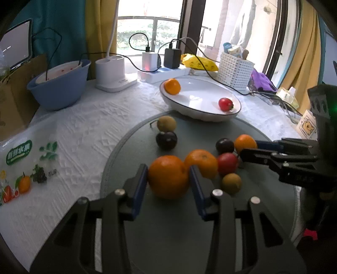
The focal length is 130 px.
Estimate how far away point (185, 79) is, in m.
0.309
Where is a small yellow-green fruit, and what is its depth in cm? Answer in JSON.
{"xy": [232, 182], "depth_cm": 12.4}
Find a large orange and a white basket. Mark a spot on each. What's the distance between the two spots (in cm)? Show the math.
Large orange: at (168, 177), depth ≈ 10.3 cm
White basket: at (235, 71), depth ≈ 33.0 cm
Gap in the image plane ≈ 32.1 cm
Depth gap = 33.0 − 10.3 = 22.7 cm
Total distance = √(gap in the image plane² + depth gap²) = √(32.1² + 22.7²) = 39.3 cm
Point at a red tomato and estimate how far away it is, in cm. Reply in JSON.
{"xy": [227, 163], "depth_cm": 13.5}
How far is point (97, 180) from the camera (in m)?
0.128
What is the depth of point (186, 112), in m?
0.204
